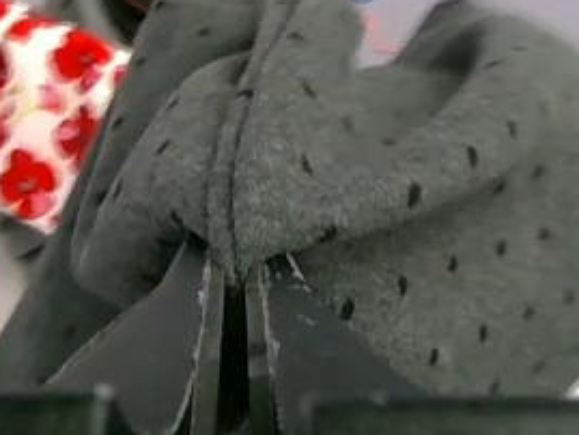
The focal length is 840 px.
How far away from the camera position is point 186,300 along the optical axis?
103 millimetres

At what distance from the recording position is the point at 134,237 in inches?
5.28

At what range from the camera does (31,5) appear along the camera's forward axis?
35.86 inches

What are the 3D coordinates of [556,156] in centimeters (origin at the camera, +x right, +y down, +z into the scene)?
(4.9, -1.1, 15.4)

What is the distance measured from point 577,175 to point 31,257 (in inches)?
32.40

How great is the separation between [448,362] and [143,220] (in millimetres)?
56

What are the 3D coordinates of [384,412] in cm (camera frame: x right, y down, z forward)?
(0.4, 0.8, 3.5)

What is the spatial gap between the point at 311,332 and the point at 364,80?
6.4 centimetres

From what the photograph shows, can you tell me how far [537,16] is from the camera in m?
0.971

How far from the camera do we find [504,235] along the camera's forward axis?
0.491ft

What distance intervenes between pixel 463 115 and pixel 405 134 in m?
0.012

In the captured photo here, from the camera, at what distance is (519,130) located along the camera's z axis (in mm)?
146

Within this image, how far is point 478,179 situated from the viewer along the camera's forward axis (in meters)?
0.140

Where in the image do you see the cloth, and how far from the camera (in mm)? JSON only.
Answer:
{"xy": [422, 169], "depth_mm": 133}

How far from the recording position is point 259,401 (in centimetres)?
7.4
